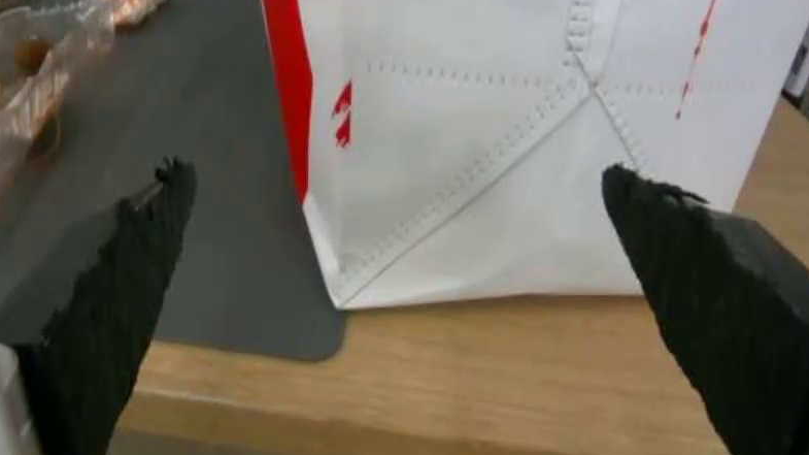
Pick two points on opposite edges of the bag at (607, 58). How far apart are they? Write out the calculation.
True size ≈ 23.9 cm
Endpoints: (273, 58), (794, 58)
Apparent size = 794 − 273 = 521 px
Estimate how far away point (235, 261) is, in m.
0.28
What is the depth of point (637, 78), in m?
0.21
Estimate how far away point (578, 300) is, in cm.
27.5
